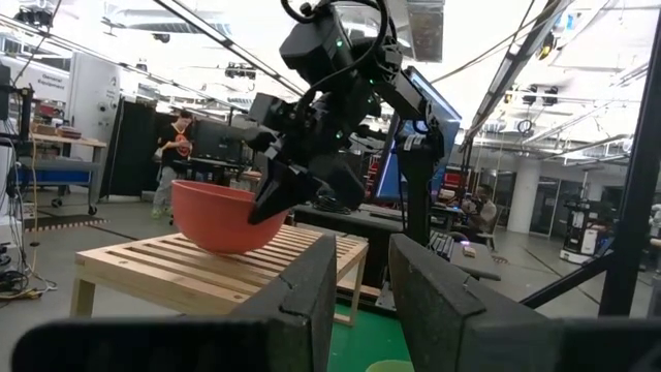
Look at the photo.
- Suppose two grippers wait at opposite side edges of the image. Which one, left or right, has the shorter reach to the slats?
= left
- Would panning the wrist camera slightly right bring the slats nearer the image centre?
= no
